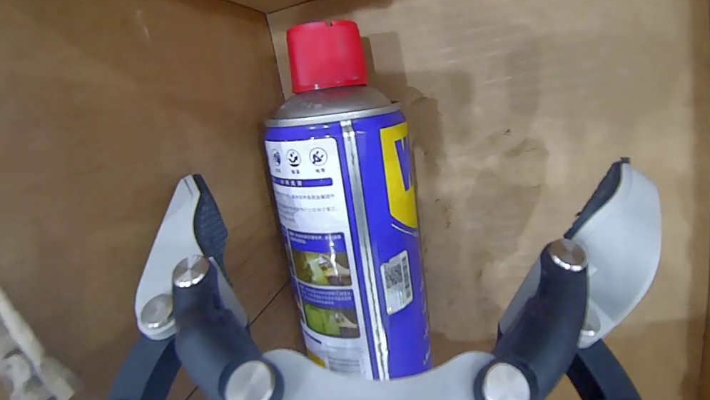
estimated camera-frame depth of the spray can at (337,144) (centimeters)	12.9
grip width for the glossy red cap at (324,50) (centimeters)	3.1
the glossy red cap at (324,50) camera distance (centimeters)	13.9
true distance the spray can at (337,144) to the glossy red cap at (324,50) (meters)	0.041
